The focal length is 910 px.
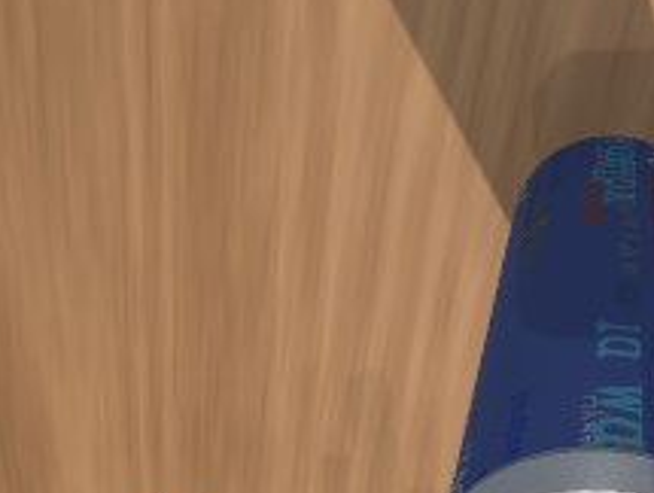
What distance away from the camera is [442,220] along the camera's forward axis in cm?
26.4

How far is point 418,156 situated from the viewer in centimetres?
25.7

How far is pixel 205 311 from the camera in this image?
30.3cm

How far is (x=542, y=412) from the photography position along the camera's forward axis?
14.1 cm

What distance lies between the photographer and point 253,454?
1.078ft

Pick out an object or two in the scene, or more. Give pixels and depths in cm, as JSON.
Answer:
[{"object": "can", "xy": [606, 433], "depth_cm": 13.1}]

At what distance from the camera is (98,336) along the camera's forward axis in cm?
32.0
